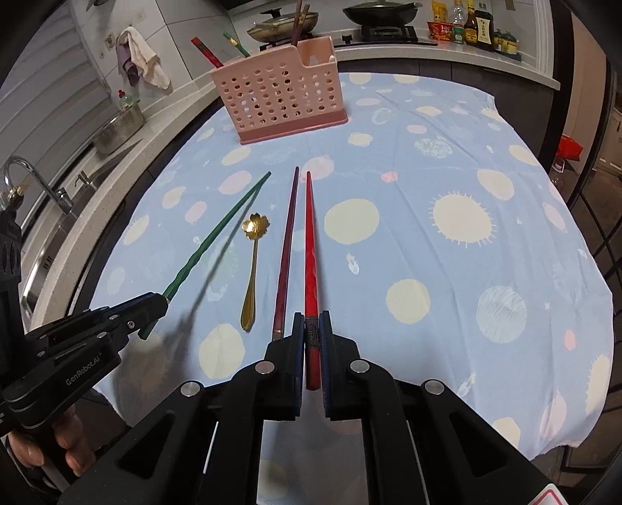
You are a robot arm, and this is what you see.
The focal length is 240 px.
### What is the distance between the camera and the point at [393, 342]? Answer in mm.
Approximately 151 millimeters

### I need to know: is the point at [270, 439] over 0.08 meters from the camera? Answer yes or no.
Yes

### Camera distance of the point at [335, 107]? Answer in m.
Approximately 0.314 meters

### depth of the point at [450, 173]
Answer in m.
Approximately 0.225 meters

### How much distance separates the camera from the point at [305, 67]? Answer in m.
Approximately 0.253 meters

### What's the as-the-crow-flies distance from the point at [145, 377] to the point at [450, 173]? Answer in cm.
Approximately 38.5 centimeters

